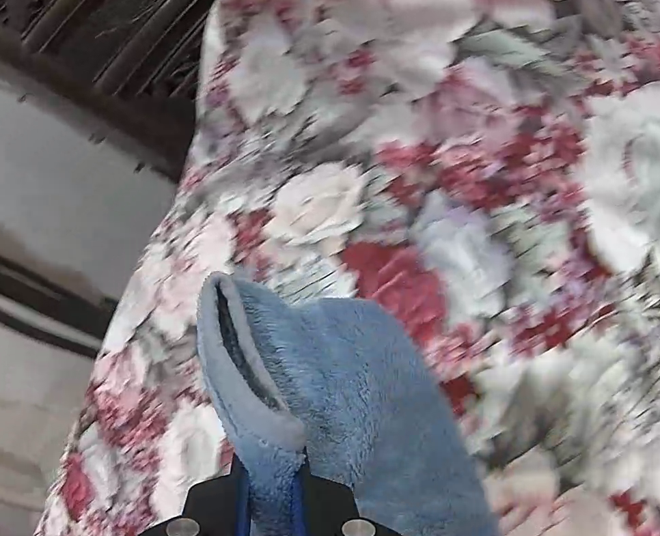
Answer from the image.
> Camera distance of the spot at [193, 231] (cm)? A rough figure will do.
37 cm
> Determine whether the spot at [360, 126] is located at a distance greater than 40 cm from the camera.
No
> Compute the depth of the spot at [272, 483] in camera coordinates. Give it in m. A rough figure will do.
0.10 m
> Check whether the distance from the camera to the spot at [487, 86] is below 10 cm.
No
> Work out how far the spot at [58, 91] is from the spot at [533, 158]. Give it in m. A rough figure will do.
0.56 m
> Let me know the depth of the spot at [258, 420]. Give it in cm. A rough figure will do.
11 cm
